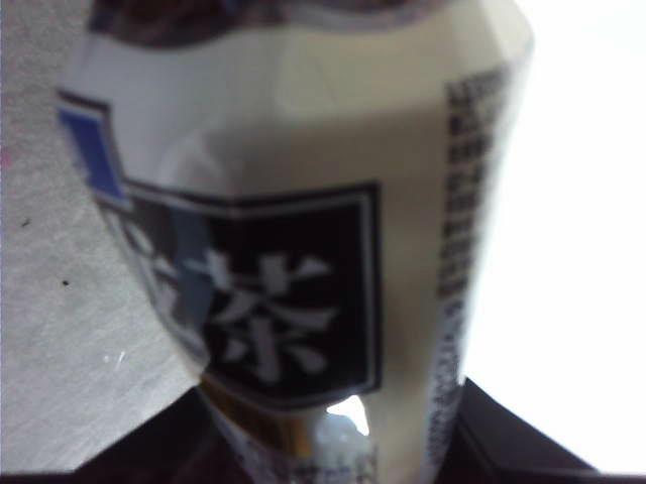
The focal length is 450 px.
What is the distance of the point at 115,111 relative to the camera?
0.238ft

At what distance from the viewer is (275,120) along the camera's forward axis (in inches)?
2.11

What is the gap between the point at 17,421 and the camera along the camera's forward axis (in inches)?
11.78

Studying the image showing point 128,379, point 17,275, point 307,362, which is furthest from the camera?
point 128,379

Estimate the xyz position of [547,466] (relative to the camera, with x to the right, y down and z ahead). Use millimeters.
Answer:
(32, 33, 67)

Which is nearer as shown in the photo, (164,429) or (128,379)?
(164,429)

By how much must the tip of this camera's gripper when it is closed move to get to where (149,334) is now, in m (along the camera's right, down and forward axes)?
(-0.148, 0.046, 0.247)

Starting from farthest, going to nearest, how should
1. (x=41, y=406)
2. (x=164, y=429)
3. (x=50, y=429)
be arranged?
(x=50, y=429)
(x=41, y=406)
(x=164, y=429)

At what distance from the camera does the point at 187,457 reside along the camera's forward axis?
0.071m

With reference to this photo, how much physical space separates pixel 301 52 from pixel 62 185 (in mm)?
220

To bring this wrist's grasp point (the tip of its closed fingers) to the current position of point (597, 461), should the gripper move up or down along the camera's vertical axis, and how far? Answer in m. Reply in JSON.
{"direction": "down", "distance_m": 0.297}

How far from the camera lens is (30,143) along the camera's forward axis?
0.692 ft

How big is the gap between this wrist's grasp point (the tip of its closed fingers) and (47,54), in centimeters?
18.0

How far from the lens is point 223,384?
7.2 centimetres

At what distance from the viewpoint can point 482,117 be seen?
0.200 metres

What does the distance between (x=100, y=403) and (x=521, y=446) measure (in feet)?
1.241

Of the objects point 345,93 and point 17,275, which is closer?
point 345,93

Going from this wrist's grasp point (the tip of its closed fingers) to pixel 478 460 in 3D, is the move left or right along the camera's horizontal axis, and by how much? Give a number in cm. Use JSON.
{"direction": "right", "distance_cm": 2.2}

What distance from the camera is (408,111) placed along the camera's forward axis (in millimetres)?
75

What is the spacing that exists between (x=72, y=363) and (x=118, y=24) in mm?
289

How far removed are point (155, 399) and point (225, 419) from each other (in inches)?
16.26

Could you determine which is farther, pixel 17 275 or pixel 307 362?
pixel 17 275

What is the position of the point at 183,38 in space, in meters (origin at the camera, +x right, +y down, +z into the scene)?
(-0.023, -0.031, 0.070)

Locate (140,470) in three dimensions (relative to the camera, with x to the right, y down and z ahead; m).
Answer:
(-0.028, 0.034, 0.067)

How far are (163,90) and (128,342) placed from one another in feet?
1.089

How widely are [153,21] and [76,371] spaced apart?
0.310 metres

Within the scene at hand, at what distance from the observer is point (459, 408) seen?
0.083 metres
